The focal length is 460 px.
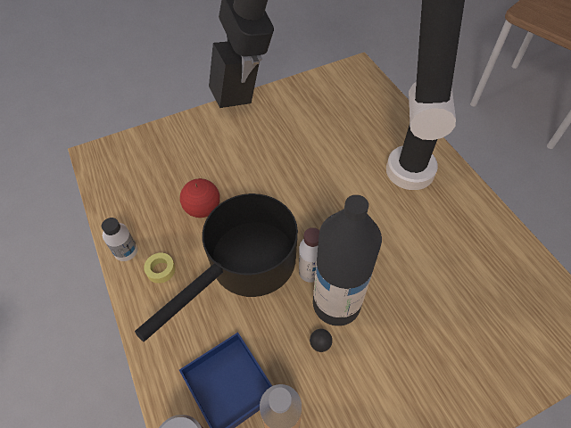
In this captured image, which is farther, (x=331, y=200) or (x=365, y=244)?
(x=331, y=200)

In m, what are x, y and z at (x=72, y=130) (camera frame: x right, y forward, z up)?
(-0.964, 2.070, 0.378)

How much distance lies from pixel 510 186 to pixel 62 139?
1938 mm

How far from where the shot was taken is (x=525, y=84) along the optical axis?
2.210 metres

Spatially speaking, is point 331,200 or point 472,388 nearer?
point 472,388

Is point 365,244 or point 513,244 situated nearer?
point 365,244

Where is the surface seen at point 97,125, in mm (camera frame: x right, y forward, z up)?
(-858, 2087, 406)

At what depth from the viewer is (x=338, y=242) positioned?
60.8 cm

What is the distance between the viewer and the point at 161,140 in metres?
1.066

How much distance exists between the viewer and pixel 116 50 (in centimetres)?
239.5

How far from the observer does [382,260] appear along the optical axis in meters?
0.882

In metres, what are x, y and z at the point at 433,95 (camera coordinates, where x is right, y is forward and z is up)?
(0.255, 0.788, 0.204)

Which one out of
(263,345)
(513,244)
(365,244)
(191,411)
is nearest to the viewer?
(365,244)

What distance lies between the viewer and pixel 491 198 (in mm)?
962

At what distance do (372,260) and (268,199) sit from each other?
11.25 inches

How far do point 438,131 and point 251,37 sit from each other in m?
0.379

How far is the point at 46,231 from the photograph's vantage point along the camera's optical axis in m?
1.767

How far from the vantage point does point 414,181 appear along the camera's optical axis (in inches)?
37.36

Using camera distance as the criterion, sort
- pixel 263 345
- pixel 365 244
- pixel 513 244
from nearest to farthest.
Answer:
pixel 365 244 → pixel 263 345 → pixel 513 244

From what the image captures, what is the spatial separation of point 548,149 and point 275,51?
137.7 centimetres

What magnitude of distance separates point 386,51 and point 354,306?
1942mm

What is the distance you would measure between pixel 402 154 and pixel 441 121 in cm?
14.1

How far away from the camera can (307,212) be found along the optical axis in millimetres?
947
